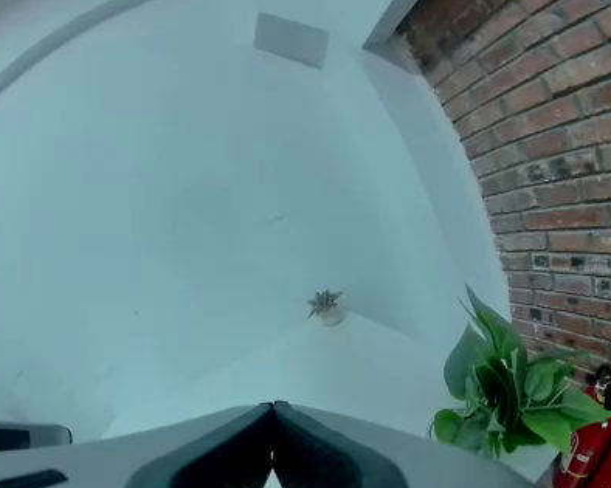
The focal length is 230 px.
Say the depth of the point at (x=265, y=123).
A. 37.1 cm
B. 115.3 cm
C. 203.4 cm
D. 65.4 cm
D.
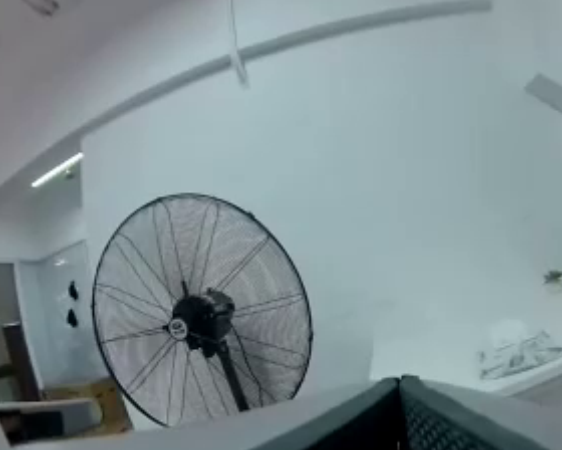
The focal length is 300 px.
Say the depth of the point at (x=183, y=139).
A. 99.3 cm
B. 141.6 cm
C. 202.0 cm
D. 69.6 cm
B.
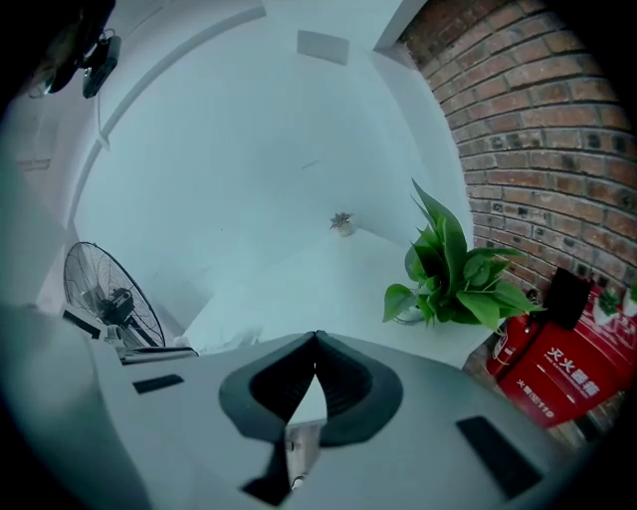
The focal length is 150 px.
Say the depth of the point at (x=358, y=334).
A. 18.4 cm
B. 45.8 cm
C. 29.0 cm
A.
